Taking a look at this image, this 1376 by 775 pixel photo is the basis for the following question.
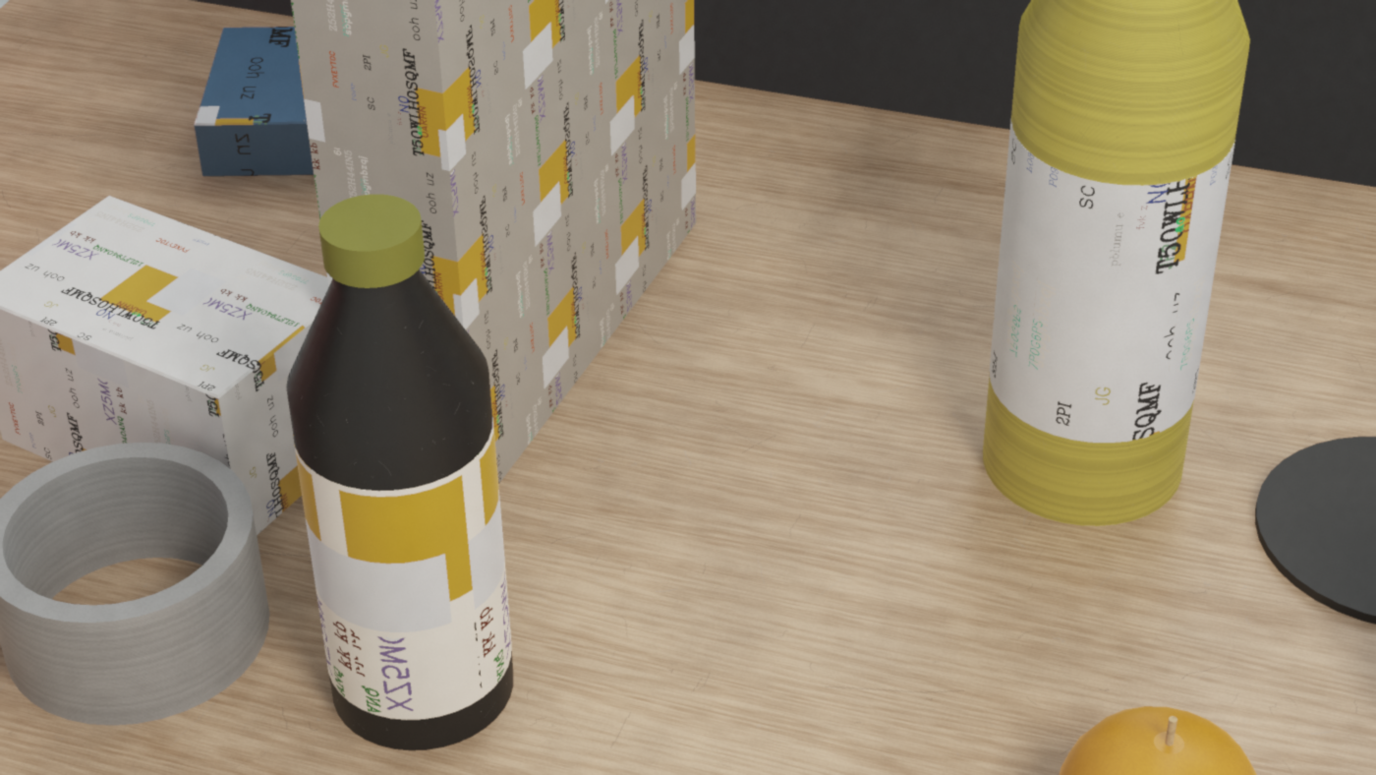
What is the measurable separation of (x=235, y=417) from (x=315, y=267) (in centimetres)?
18.3

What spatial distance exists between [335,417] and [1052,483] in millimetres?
288

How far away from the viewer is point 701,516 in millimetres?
869

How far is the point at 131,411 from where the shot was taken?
0.849 m

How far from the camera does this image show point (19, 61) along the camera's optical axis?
1.140 metres

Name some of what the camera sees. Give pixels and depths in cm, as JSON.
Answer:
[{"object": "bottle", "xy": [400, 490], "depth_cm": 70.7}]

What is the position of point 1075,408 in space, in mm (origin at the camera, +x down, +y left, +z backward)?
(8, -138, -830)

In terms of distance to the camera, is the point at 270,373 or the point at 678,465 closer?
the point at 270,373

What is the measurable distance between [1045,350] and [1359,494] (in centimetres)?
14.3

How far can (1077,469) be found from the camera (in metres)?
0.847

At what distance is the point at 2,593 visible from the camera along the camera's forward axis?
770 mm

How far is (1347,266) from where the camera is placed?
991 millimetres

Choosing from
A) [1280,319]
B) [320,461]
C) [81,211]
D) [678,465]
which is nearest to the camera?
[320,461]

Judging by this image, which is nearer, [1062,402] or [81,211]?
[1062,402]

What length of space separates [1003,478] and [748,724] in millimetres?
153

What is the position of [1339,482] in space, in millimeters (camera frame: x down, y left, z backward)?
(36, -245, -874)

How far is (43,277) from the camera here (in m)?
0.872

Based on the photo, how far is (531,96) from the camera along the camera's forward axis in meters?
0.826
